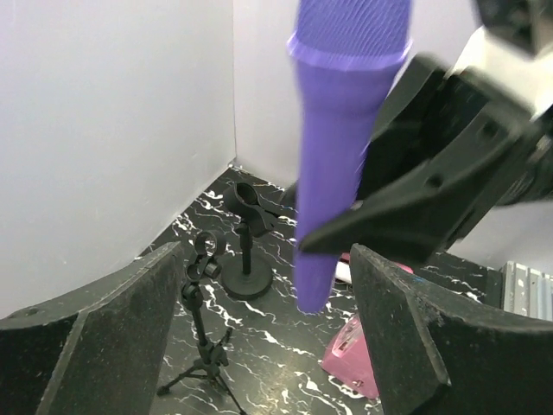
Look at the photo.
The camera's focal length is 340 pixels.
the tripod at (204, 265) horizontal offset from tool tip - 6.5 centimeters left
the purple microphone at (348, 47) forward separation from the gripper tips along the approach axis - 4.4 centimeters
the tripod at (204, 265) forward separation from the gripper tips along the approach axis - 9.6 centimeters
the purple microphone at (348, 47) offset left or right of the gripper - 3.1 centimeters right
